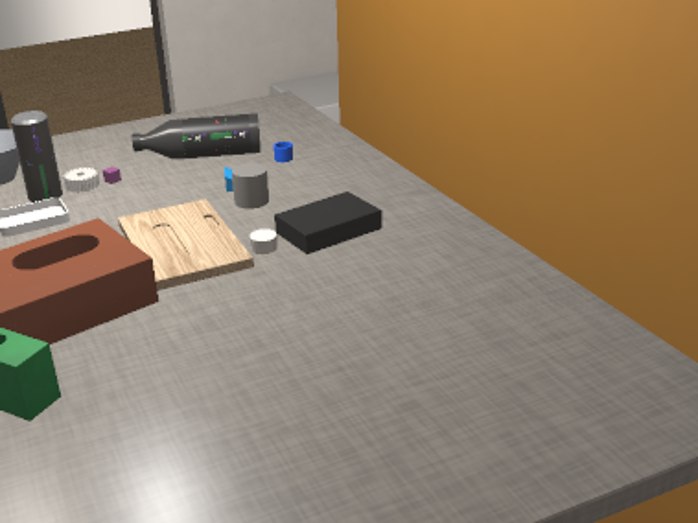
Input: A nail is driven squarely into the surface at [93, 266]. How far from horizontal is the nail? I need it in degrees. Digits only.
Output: 90
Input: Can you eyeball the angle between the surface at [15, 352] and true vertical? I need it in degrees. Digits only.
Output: 90
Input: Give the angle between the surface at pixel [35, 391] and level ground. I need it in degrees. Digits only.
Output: 90
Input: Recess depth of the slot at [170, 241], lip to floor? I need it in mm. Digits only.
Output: 3
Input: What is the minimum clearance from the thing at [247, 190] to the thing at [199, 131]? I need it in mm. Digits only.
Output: 140
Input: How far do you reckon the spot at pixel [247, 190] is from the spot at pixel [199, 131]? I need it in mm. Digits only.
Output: 212
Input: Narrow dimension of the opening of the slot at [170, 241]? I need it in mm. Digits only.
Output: 25
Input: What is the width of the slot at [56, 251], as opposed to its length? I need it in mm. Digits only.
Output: 54
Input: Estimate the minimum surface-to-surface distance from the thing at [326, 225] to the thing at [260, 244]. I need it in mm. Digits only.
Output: 17
